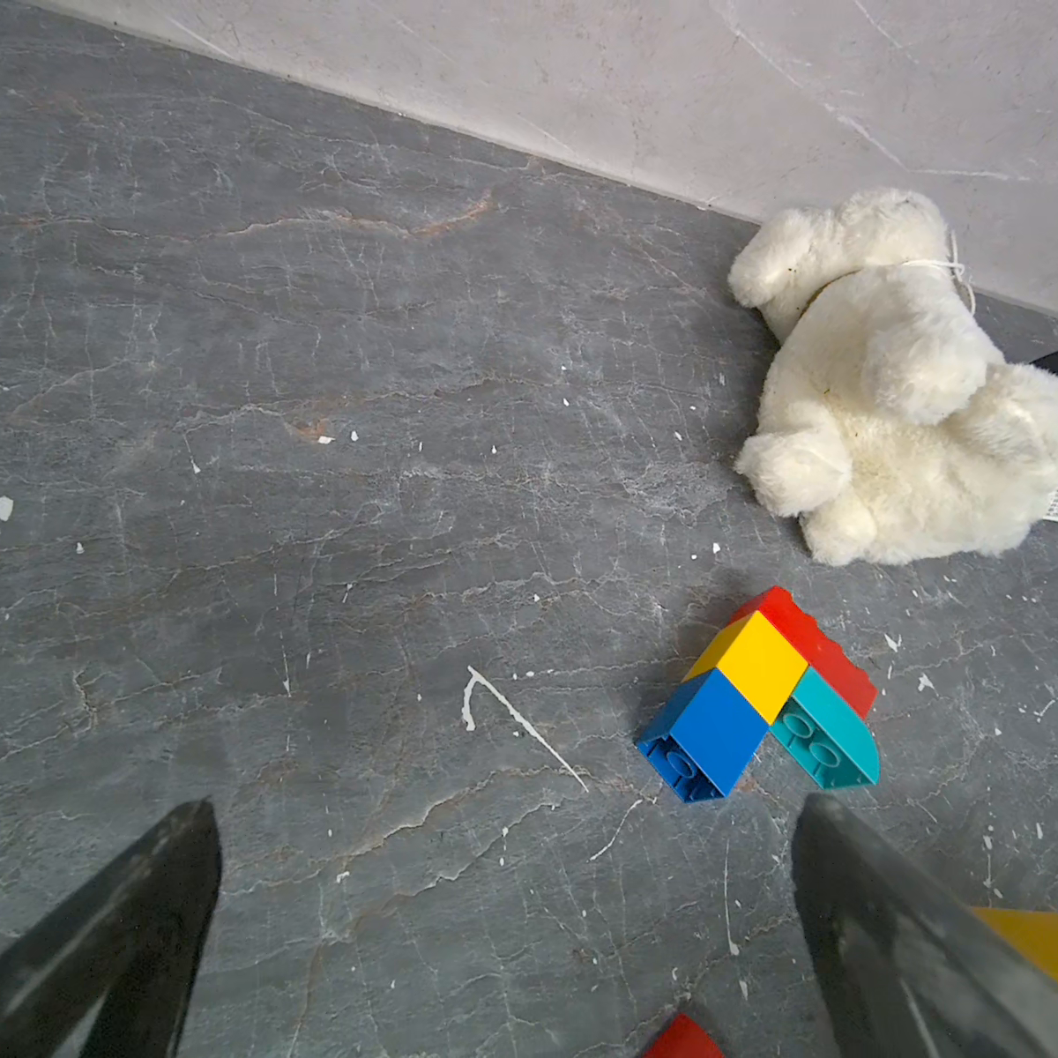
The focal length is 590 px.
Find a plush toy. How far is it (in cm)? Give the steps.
Location: (915, 443)
Opposite edges: (758, 232), (994, 553)
Size in the image = √((994 - 758)² + (553 - 232)²) = 398 px
Real size ≈ 22.7 cm
Distance from the camera = focal length × real size / size in the image = 590 × 22.7 / 398 = 33.7 cm
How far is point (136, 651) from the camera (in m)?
0.23
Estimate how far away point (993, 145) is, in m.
0.47
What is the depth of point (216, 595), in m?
0.25
